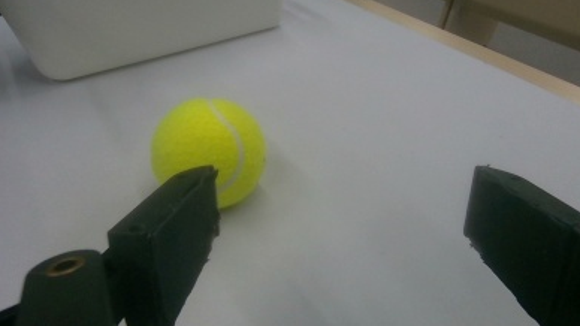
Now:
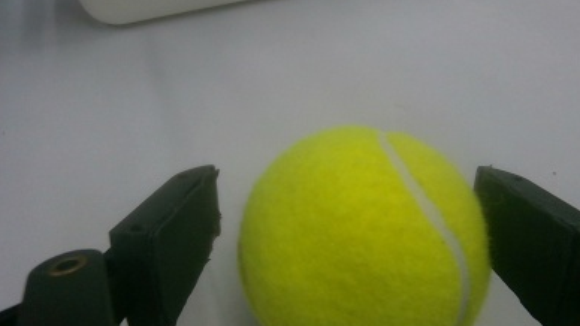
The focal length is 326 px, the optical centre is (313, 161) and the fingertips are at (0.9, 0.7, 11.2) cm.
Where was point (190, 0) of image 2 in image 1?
[119, 60]
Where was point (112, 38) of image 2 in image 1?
[62, 90]
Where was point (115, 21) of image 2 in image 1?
[63, 77]
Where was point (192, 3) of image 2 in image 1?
[120, 62]
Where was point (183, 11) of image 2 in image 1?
[114, 68]
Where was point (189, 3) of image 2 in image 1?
[118, 62]
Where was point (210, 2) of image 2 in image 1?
[133, 60]
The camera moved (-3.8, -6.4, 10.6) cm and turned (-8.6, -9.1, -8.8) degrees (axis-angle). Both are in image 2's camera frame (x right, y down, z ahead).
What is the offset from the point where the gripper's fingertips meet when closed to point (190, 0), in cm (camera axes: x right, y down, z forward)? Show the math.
Same point in image 1: (119, 60)
Lens distortion: small
Without the rotation = (119, 60) rotated by (8.6, 9.1, 8.8) degrees = (194, -12)
Shift in y = -12 - 0 = -12 px
Pixels from centre = -12 - 161 = -173 px
Depth = (focal length · move down - pixels from centre · move ahead) / shift = (326 · (-6.4) - (-173) · 10.6) / (-12) = (-2086.4 - (-1833.8)) / (-12) = -252.6 / (-12) = 21.1 cm
Right of the camera = (x - centre x) · depth / focal length = (190 - 313) · 21.1 / 326 = -8.0 cm
Down from the camera = (y - centre y) · depth / focal length = (0 - 161) · 21.1 / 326 = -10.4 cm
Offset = (right, down, depth) - fingertips = (-8.0, -10.4, 21.1) - (0.9, 0.7, 11.2) = (-8.9, -11.1, 9.9) cm
Would closing now pinch that exact spot? no
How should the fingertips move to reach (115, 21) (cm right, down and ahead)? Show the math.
Same point in image 1: (63, 77)
Lens distortion: small
Without the rotation = (63, 77) rotated by (8.6, 9.1, 8.8) degrees = (144, 1)
Shift in x = 144 - 115 = 29 px
Pixels from centre = 144 - 313 = -169 px
Depth = (focal length · move right - pixels from centre · move ahead) / shift = (326 · (-3.8) - (-169) · 10.6) / 29 = (-1238.8 - (-1791.4)) / 29 = 552.6 / 29 = 19.1 cm
Right of the camera = (x - centre x) · depth / focal length = (115 - 313) · 19.1 / 326 = -11.6 cm
Down from the camera = (y - centre y) · depth / focal length = (21 - 161) · 19.1 / 326 = -8.2 cm
Offset = (right, down, depth) - fingertips = (-11.6, -8.2, 19.1) - (0.9, 0.7, 11.2) = (-12.5, -8.9, 7.9) cm
Would closing now pinch that exact spot? no
